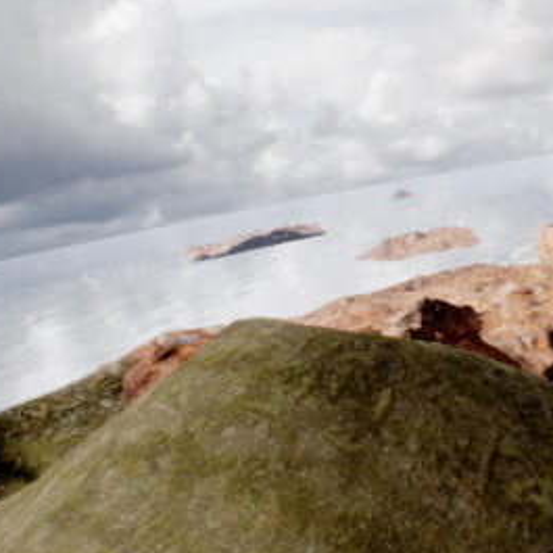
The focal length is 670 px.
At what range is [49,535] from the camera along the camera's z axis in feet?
51.7

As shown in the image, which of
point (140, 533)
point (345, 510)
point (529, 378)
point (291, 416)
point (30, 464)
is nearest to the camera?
point (345, 510)

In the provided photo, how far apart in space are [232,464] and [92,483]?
3.95 meters

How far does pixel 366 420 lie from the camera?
51.1ft

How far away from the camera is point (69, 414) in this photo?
36777 millimetres

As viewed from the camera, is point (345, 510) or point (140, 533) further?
point (140, 533)

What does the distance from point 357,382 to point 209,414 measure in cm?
365

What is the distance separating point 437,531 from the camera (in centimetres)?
1300

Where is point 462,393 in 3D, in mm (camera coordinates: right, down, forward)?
(4924, 3064, 16929)

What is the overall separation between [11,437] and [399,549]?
26757 mm

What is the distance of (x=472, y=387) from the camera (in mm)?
17353

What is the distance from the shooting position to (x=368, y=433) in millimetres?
15243

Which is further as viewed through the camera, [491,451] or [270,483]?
[491,451]

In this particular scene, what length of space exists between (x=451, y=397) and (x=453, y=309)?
72.9 ft

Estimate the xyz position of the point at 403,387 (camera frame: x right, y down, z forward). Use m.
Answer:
(3.34, 2.82, 16.70)

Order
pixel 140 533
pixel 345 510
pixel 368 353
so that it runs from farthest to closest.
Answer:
pixel 368 353
pixel 140 533
pixel 345 510

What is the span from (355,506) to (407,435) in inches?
96.4

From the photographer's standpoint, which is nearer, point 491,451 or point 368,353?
point 491,451

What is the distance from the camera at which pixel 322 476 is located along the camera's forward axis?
14146 millimetres

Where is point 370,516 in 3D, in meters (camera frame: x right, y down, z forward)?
(1.97, 4.76, 13.28)

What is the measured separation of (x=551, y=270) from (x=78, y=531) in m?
60.4

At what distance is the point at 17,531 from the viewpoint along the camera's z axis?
691 inches

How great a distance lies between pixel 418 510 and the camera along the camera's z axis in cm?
1342
